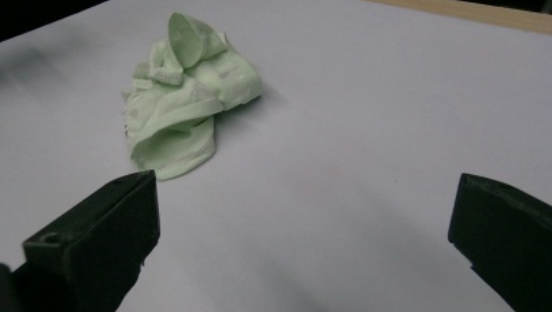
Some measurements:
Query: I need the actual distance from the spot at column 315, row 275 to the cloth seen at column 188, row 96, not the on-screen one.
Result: ~0.159 m.
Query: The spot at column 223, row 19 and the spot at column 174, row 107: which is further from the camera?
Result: The spot at column 223, row 19.
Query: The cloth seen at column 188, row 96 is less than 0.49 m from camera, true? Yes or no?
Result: Yes.
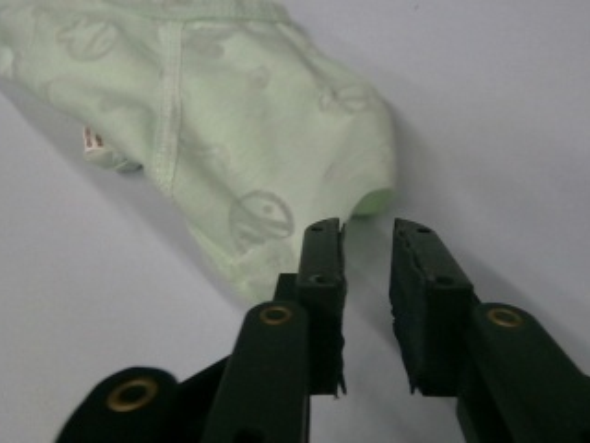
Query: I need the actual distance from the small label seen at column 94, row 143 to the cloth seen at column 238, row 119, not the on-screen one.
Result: ~0.078 m.
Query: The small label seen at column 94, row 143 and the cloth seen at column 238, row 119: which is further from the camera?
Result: The small label.
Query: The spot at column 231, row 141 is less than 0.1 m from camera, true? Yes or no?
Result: No.
